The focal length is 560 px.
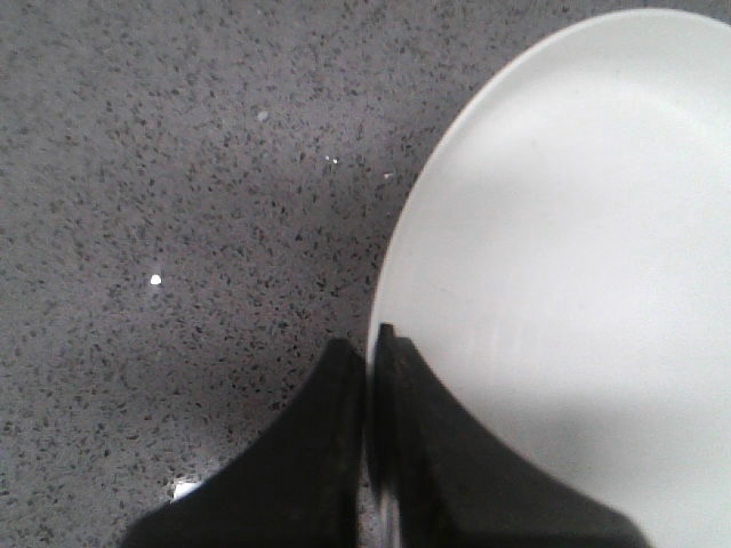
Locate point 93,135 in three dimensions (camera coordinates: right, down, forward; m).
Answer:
(-0.113, -0.047, 0.233)

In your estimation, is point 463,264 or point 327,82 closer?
point 463,264

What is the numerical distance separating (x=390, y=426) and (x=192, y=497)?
4.2cm

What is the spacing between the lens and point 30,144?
0.231m

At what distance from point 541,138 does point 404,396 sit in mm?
101

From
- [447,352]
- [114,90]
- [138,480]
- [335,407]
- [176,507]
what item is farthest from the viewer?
[114,90]

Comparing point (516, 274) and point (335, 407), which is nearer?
point (335, 407)

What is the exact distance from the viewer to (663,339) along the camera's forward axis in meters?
0.179

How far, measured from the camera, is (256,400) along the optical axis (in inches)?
8.32

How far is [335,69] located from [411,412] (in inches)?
7.36

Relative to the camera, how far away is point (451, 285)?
0.516 ft

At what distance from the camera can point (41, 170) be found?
22.9 centimetres

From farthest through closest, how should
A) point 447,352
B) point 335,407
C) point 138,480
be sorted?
point 138,480 → point 447,352 → point 335,407

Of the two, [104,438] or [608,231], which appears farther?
[104,438]

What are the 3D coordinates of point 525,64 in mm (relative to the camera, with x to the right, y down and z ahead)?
(42, -49, 150)

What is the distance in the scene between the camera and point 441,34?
0.247 metres

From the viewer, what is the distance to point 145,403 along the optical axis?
21.0cm

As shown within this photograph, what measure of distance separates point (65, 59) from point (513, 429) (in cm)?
22.9

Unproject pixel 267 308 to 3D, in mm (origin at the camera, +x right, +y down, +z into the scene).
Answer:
(-39, 24, 219)

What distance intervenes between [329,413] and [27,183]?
0.654 feet

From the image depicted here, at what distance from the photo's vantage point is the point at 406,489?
0.081m

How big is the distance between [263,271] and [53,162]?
97 millimetres

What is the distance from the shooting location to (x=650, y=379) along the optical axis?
0.585ft
